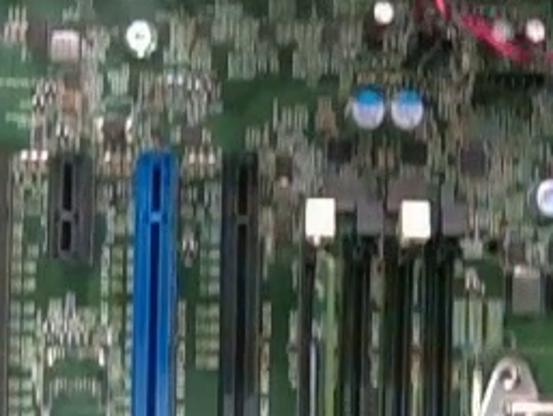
Query: From the viewpoint of this shot, is pixel <285, 322> under 40 cm away? Yes or no?
Result: Yes.
Query: From the camera, how far is pixel <76, 1>?
Result: 21.0 cm.
Query: Estimate the camera's range to pixel <57, 231>.
Result: 20.3 cm.
Query: is the camera less than 10 cm away from pixel <41, 242>
Yes or no?
Result: No.
Query: Pixel <80, 147> from pixel <76, 1>, distance?
Result: 3.6 cm.
